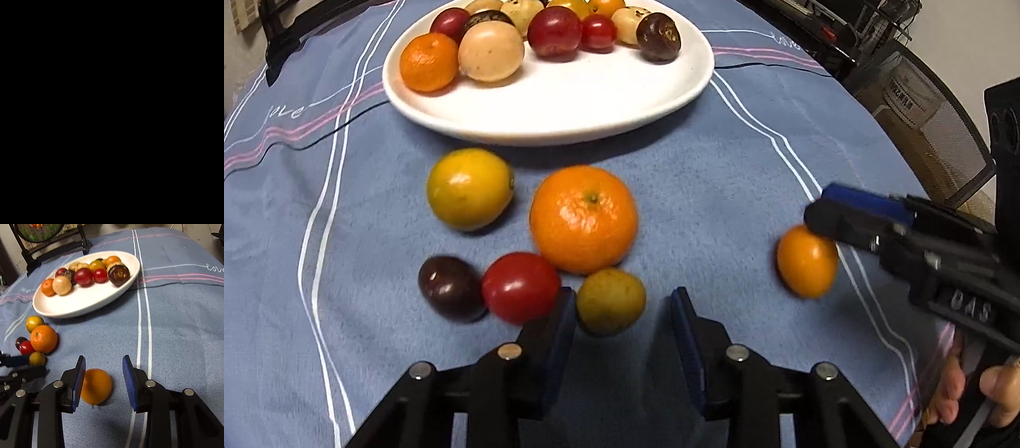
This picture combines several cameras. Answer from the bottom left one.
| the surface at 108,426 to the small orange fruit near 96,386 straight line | 4.8 cm |
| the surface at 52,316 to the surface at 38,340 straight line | 4.8 cm |
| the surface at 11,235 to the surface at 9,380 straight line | 177.7 cm |
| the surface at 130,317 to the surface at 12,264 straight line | 194.3 cm |
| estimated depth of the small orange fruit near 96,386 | 12.0 cm |
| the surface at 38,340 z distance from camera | 17.2 cm |
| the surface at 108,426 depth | 11.5 cm |
